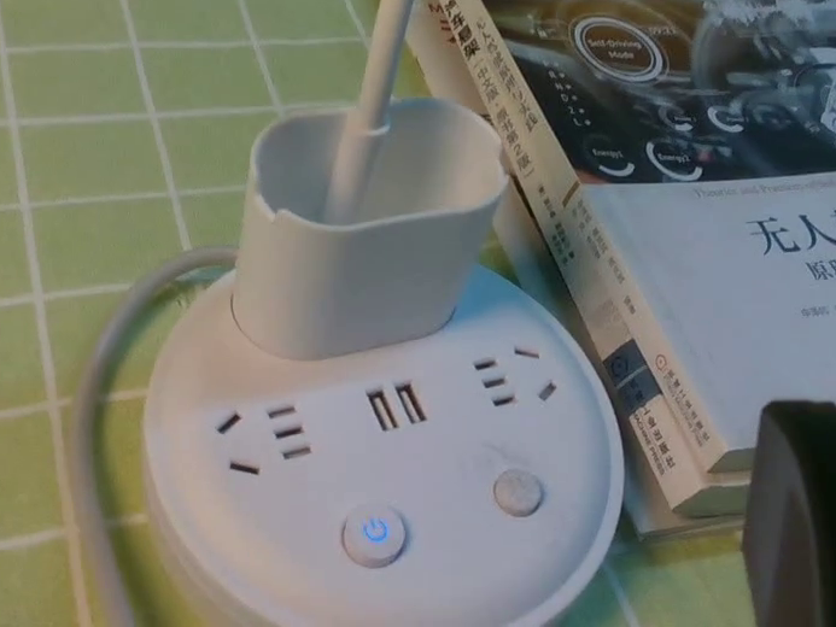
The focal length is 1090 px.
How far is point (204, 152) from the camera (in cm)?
39.4
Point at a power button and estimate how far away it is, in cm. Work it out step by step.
Location: (372, 526)
Edges: (342, 536), (405, 536)
Size in the image = 405 - 342 = 63 px
True size ≈ 1.6 cm
Depth = focal length · true size / size in the image = 1090 · 1.6 / 63 = 27.7 cm
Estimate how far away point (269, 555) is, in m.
0.262
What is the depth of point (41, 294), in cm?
33.8
